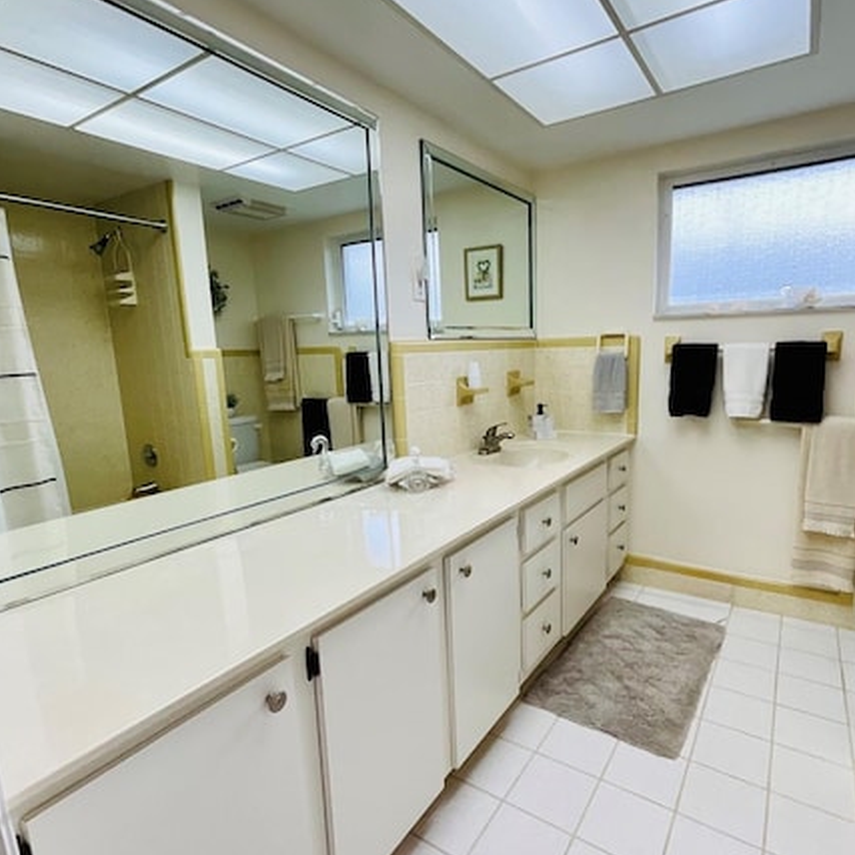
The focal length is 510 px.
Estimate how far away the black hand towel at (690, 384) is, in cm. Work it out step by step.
Opposite edges: (696, 342), (692, 417)
Real span ~ 35.2 cm
Span in the image = sqrt((696 - 692)**2 + (417 - 342)**2) = 75 px
Distance = focal length * real span / span in the image = 510 * 35.2 / 75 = 239.4 cm
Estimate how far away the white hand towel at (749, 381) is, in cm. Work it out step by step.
Opposite edges: (746, 342), (746, 419)
Real span ~ 34.3 cm
Span in the image = 419 - 342 = 77 px
Distance = focal length * real span / span in the image = 510 * 34.3 / 77 = 227.2 cm
